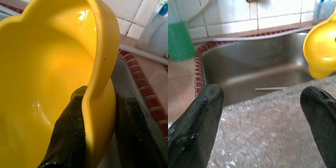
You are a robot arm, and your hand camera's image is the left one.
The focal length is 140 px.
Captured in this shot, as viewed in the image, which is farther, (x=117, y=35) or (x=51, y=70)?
(x=51, y=70)

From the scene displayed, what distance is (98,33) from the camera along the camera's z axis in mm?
52

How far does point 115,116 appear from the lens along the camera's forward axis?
0.071 m

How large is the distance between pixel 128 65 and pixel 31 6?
203 millimetres

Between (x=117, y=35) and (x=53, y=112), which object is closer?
(x=117, y=35)

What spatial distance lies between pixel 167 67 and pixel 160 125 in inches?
6.98

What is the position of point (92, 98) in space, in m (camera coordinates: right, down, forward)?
(0.003, 0.006, 0.055)

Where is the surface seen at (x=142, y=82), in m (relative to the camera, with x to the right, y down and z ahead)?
(0.087, -0.003, 0.206)

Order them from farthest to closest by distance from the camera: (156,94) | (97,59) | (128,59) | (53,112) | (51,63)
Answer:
(128,59)
(156,94)
(53,112)
(51,63)
(97,59)

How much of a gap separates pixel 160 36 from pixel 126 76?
0.110m

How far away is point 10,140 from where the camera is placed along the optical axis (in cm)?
14.6

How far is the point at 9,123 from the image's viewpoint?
0.148 meters

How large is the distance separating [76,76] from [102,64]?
0.070 m

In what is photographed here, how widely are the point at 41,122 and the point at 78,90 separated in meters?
0.100

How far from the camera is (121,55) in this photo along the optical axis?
26.5 cm

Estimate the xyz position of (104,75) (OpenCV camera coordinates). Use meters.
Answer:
(0.008, -0.004, 0.056)

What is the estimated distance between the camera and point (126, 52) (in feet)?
0.897

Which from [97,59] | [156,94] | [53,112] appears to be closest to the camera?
[97,59]

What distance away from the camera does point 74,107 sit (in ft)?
0.214

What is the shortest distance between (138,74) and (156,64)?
0.077m

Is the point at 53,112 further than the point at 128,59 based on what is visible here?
No

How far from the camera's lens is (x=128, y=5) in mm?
326

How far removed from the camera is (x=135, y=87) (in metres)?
0.204
